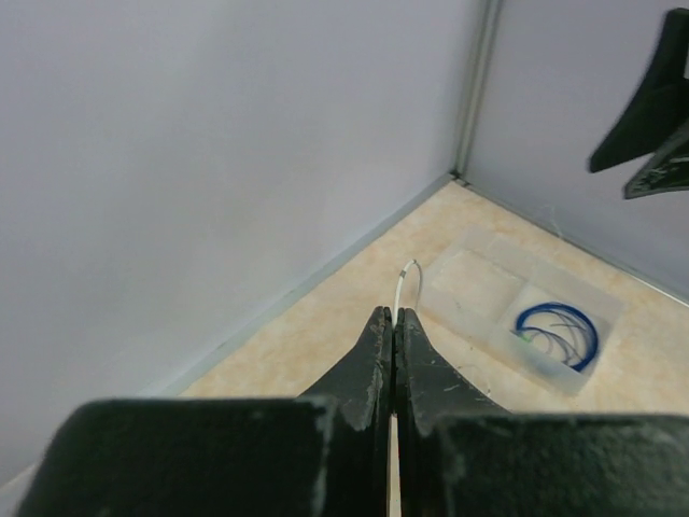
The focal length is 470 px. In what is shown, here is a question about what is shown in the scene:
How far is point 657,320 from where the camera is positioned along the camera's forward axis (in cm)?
73.1

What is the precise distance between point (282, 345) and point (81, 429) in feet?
2.30

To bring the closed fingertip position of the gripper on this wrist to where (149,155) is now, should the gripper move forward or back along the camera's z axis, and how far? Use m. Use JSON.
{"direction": "forward", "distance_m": 0.354}

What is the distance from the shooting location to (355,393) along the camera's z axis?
81 mm

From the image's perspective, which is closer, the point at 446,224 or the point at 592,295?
the point at 592,295

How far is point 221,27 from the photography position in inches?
19.10

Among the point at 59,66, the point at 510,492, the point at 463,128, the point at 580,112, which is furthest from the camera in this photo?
the point at 463,128

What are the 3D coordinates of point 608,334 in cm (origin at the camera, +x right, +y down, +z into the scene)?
(43.2, 12.4, 71.5)

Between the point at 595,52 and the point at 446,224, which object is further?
the point at 446,224

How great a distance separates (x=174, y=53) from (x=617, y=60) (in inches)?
25.94

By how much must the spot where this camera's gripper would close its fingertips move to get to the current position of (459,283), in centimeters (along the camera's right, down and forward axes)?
(18.4, 2.5, 64.6)

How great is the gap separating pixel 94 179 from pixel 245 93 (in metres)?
0.18

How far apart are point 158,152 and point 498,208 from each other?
662 millimetres

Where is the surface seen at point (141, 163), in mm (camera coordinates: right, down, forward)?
(-206, -98, 500)

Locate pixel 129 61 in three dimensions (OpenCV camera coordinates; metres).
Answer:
(-0.193, -0.178, 0.442)

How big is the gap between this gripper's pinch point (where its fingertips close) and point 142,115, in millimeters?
421

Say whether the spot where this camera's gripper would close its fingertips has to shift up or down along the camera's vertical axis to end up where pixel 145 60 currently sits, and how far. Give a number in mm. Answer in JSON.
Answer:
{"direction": "up", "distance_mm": 203}

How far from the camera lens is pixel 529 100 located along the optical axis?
0.85m

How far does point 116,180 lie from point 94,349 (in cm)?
21.6

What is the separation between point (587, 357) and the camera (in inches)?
26.94

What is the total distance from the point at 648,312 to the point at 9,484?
3.097ft

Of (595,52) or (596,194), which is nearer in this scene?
(595,52)

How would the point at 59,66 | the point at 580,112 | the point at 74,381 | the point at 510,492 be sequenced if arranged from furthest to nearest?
the point at 580,112, the point at 74,381, the point at 59,66, the point at 510,492

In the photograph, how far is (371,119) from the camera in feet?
2.42

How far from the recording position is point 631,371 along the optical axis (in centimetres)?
67.0

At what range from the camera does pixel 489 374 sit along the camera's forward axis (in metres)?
0.68

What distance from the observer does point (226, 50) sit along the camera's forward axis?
502mm
